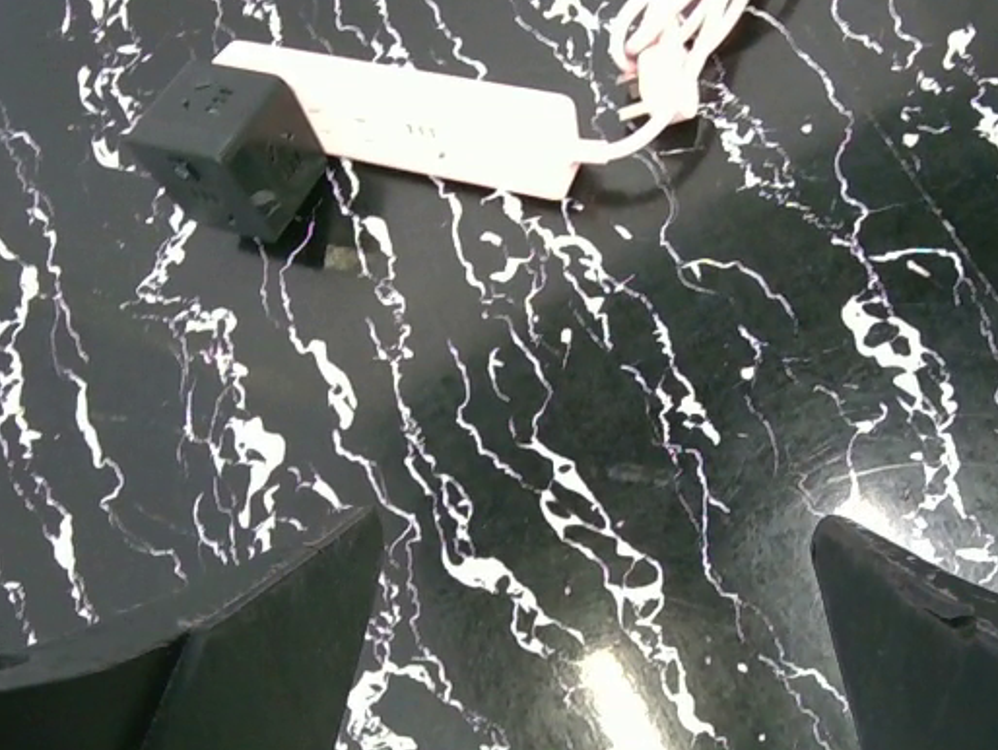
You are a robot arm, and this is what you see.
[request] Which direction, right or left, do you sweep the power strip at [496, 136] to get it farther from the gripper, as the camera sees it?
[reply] Left
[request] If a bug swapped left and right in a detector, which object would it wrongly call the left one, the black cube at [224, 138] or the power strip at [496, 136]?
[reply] The power strip
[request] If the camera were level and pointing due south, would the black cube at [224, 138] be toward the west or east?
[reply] East
